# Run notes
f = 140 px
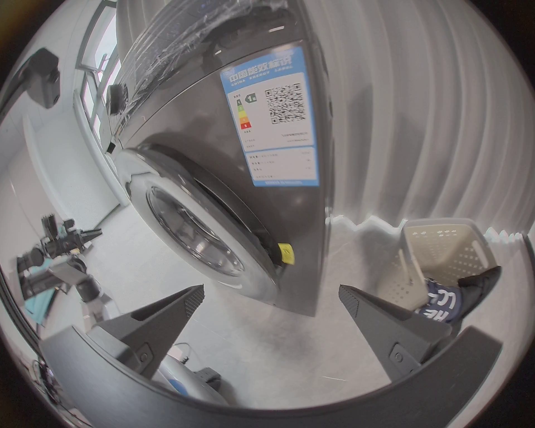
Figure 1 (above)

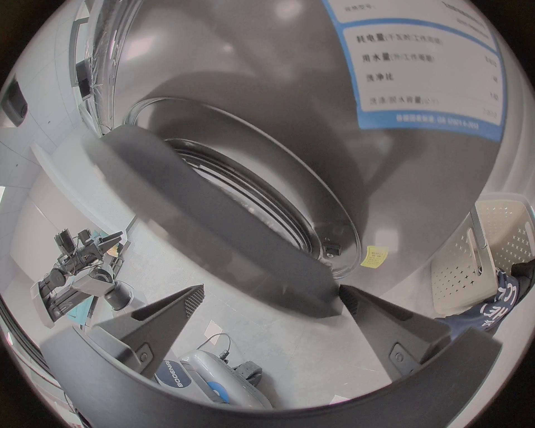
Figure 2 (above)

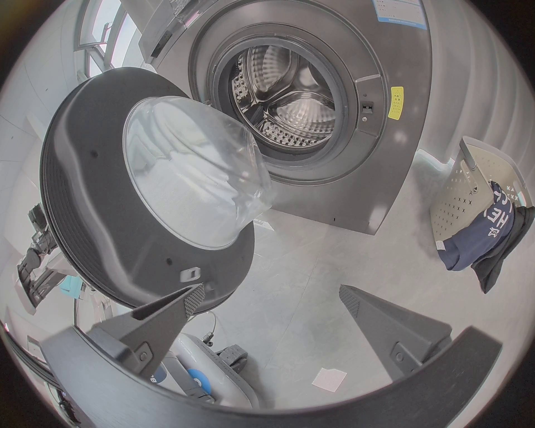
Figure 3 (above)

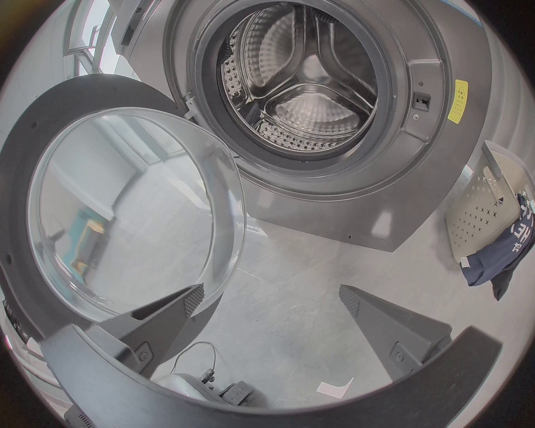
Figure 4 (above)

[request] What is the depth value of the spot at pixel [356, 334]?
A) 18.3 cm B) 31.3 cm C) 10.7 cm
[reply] B) 31.3 cm
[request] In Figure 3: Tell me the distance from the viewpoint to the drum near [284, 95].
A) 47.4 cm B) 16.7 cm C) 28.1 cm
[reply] A) 47.4 cm
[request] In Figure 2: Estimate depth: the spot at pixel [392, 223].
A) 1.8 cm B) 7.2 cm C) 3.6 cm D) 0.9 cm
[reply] B) 7.2 cm
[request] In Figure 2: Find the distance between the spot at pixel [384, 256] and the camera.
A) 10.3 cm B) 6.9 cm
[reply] A) 10.3 cm
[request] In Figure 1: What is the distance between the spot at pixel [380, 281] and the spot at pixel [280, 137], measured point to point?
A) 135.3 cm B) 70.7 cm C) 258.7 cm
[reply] B) 70.7 cm
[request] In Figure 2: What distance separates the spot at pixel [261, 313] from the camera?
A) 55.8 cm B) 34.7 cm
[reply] A) 55.8 cm
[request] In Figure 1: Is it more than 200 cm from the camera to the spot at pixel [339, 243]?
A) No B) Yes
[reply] A) No
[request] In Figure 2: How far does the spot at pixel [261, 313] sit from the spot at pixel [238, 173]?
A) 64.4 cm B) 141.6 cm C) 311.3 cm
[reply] A) 64.4 cm
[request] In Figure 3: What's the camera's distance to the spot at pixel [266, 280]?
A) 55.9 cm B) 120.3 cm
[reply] A) 55.9 cm
